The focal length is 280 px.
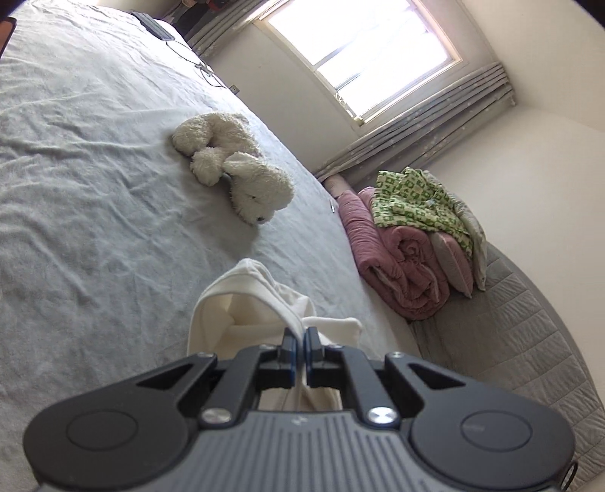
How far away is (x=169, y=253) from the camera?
313 mm

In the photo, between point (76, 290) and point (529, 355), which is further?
point (529, 355)

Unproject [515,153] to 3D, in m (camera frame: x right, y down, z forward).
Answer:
(1.745, -0.908, 1.632)

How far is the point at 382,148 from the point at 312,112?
2.218 ft

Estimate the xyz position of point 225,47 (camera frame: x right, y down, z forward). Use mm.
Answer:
(-611, -1837, 1793)

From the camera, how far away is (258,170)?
0.480 meters

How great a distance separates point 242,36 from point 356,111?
4.093 feet

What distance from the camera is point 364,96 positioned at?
7.358ft

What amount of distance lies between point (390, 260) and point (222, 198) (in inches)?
29.89

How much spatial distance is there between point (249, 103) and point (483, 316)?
230.4 centimetres

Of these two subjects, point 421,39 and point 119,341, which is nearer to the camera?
point 119,341

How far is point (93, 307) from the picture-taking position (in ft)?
0.625

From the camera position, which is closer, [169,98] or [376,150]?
[169,98]

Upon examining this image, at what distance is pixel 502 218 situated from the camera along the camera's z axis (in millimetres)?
1440

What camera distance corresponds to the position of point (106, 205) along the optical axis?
0.258m

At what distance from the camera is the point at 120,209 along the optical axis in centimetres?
27.5

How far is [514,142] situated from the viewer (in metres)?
1.709

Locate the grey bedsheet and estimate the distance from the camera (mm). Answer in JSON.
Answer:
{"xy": [76, 189], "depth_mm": 224}
